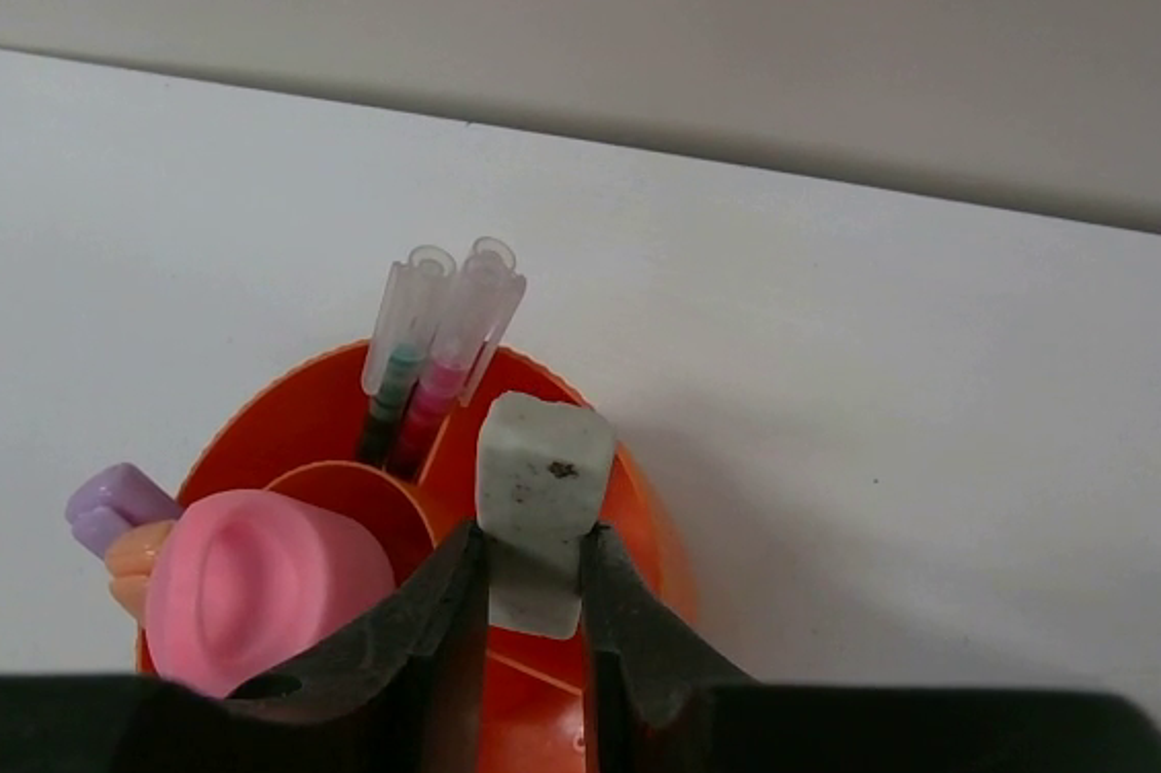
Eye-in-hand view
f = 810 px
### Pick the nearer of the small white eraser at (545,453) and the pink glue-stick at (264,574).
the small white eraser

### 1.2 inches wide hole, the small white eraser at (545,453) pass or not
yes

